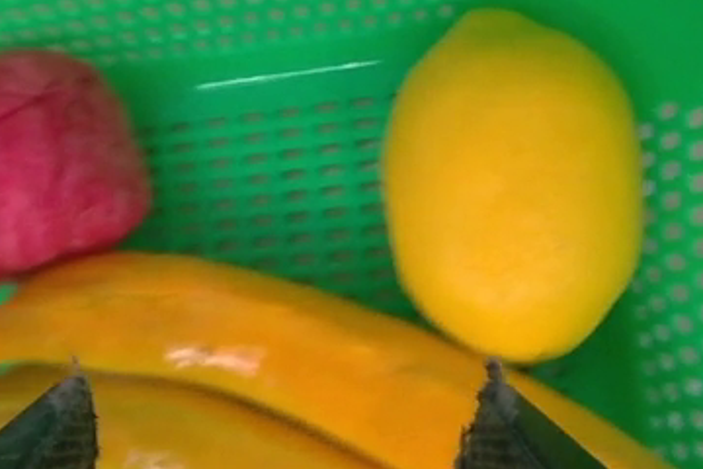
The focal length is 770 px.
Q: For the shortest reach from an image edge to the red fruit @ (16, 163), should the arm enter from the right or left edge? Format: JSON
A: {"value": "left"}
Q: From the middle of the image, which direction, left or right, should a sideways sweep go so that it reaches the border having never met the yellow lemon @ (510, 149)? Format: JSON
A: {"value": "left"}
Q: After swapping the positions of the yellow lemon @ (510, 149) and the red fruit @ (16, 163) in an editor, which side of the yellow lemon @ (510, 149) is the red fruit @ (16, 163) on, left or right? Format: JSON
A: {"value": "right"}
